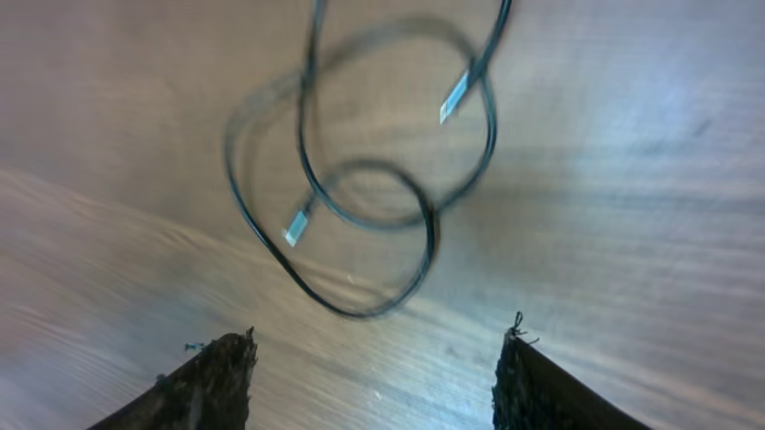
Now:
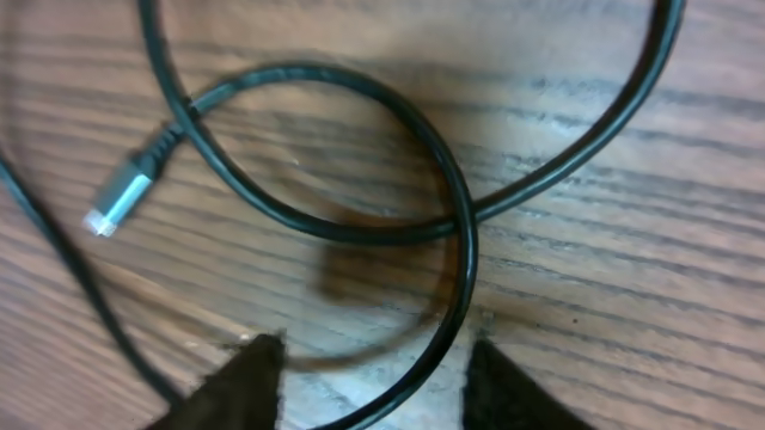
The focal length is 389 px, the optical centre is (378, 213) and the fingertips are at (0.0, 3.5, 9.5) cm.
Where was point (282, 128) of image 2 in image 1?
[357, 192]
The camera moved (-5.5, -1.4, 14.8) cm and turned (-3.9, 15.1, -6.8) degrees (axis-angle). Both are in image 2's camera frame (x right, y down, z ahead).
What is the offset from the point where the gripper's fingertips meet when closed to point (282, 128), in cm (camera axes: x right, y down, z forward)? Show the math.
Match in image 1: (357, 192)
Lens distortion: small, but the shift is too small to rely on once the turn is undone
Depth by eye ≈ 11.2 cm
Right of the camera = (x - centre x) · depth / focal length = (282 - 378) · 11.2 / 389 = -2.8 cm
Down from the camera = (y - centre y) · depth / focal length = (128 - 213) · 11.2 / 389 = -2.4 cm
From the fingertips = (right, down, depth) - fingertips = (-2.8, -2.4, 11.2) - (0.0, 3.5, 9.5) = (-2.8, -5.9, 1.7) cm
Between the fingers? no
